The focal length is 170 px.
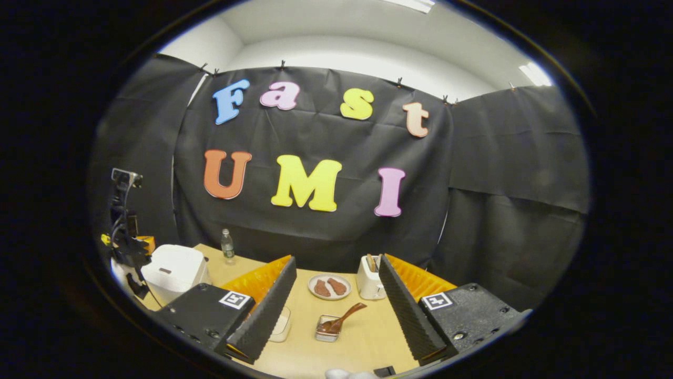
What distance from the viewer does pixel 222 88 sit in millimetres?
702

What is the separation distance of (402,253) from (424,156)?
0.710 metres

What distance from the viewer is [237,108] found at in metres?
0.754

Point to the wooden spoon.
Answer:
(345,318)

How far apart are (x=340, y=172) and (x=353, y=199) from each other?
17.9 cm

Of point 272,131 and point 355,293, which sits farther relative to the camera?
point 272,131

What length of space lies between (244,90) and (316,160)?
0.725 meters

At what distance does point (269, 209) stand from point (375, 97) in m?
1.013

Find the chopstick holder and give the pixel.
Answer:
(325, 328)

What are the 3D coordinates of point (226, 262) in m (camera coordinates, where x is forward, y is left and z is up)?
(0.654, 0.575, -0.409)

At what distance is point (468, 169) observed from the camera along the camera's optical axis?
825 millimetres

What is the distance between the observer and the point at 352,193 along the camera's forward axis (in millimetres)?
918

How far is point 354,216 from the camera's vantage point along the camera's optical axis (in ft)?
2.988

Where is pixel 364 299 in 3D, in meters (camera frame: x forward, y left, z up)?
(0.587, -0.109, -0.520)

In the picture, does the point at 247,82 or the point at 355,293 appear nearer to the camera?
the point at 355,293

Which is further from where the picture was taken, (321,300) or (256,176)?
(256,176)

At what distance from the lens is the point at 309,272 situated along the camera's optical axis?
0.778 metres

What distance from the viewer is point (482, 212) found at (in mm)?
677

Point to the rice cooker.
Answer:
(173, 269)

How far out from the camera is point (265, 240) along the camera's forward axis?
842mm
